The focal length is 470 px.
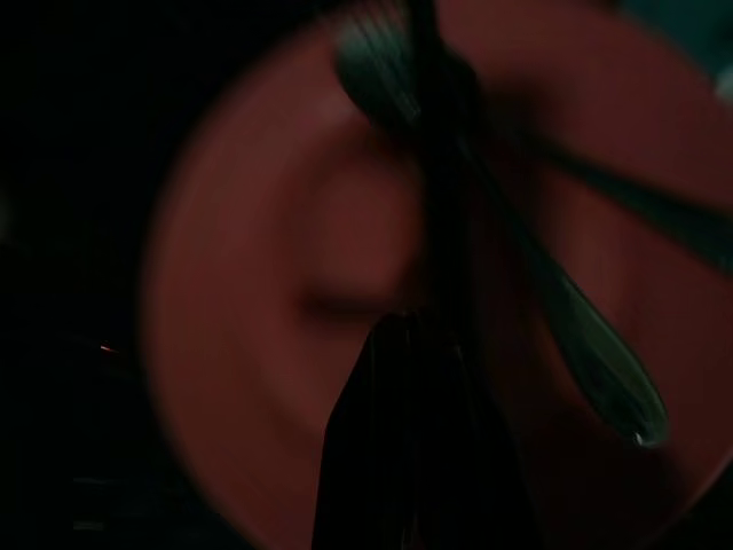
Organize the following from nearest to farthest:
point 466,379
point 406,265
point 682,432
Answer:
point 466,379, point 682,432, point 406,265

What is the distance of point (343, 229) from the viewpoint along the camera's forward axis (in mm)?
189

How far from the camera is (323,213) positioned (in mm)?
193

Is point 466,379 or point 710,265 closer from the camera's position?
point 466,379

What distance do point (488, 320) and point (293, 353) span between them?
0.248 feet

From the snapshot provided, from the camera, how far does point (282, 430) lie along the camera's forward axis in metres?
0.169

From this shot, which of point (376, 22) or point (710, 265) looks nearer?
point (710, 265)

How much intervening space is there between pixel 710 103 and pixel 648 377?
0.085 metres

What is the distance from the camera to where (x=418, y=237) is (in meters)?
0.177

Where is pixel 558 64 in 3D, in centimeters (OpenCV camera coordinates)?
(6.6, -7.2, 16.2)

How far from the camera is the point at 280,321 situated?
7.31 inches

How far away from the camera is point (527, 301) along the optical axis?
0.154 meters

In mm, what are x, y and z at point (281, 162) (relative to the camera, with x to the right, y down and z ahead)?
(-38, -47, 201)

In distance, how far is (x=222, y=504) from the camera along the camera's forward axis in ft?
0.510

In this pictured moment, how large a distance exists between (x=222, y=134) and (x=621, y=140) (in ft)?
0.501

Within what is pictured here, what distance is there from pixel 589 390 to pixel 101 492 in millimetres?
195

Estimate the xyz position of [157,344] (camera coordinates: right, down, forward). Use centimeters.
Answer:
(-8.1, 2.8, 17.8)

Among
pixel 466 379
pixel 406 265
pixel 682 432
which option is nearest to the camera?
pixel 466 379

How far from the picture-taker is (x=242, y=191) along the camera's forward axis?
0.199 m

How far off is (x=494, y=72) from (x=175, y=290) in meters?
0.148

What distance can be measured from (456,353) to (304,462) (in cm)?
10.1

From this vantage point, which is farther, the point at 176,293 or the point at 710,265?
the point at 176,293

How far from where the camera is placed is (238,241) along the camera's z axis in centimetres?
19.6
